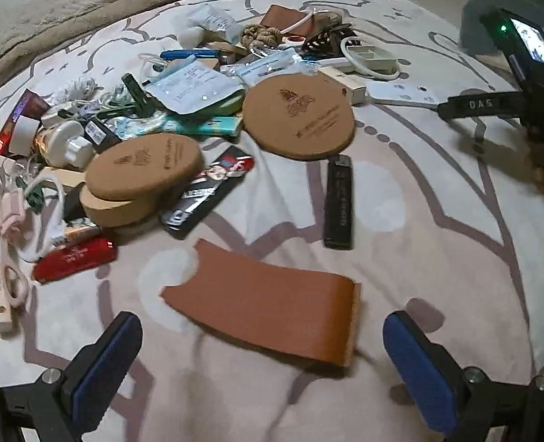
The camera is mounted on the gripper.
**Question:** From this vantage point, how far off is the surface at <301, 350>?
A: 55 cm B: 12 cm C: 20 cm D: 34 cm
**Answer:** B

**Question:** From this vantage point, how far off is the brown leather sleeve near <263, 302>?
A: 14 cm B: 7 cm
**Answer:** A

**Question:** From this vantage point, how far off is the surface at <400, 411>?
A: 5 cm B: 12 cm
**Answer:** B

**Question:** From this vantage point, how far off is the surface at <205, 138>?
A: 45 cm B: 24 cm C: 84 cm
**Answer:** B

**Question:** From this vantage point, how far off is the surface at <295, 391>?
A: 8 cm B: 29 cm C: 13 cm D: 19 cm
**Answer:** C

